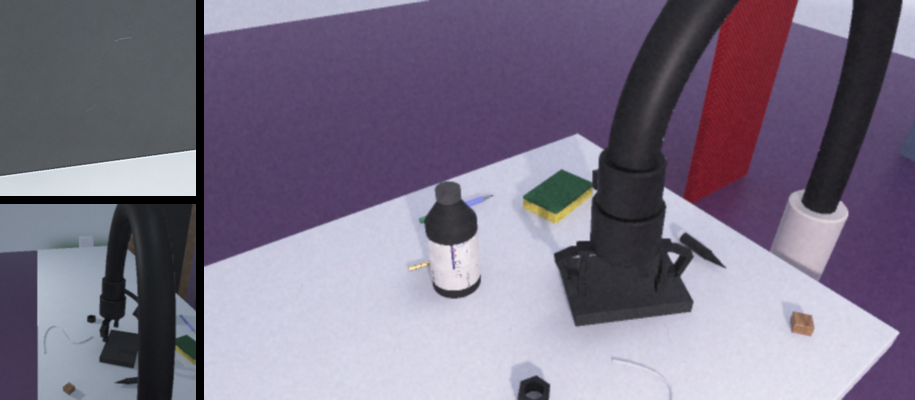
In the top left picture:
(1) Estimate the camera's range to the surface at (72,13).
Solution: approx. 113 millimeters
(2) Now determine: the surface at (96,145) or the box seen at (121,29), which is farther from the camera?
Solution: the surface at (96,145)
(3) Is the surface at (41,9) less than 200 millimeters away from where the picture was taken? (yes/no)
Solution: yes
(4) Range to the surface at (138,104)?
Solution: approx. 131 millimeters
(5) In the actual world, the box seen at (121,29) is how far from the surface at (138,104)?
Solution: approx. 33 millimeters
